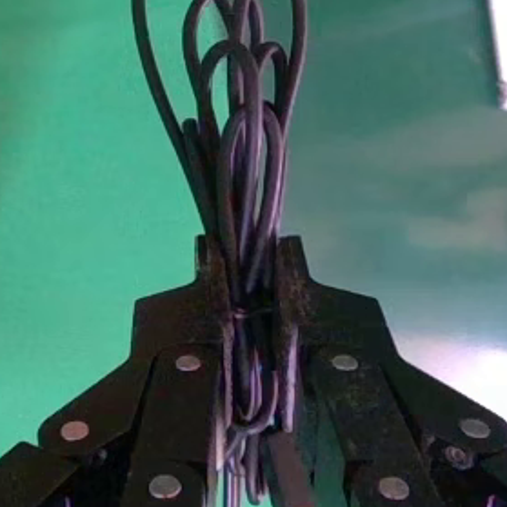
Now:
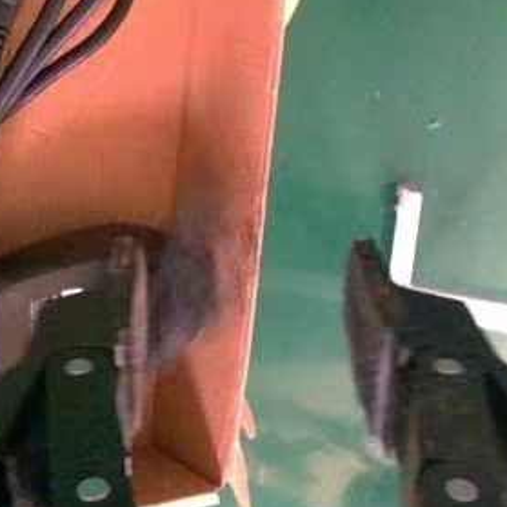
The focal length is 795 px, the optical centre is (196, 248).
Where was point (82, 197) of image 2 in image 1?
out of view
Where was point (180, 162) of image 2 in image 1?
out of view
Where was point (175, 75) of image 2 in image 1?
out of view
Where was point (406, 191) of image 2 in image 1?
out of view
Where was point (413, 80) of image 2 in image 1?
out of view
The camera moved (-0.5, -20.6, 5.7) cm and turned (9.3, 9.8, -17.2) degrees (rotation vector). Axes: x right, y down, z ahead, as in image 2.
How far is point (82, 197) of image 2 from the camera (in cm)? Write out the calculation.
Same point in image 1: out of view, so can't triangulate
Depth ≈ 32.8 cm
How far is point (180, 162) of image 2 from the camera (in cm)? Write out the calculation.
Same point in image 1: out of view, so can't triangulate
Depth ≈ 35.7 cm
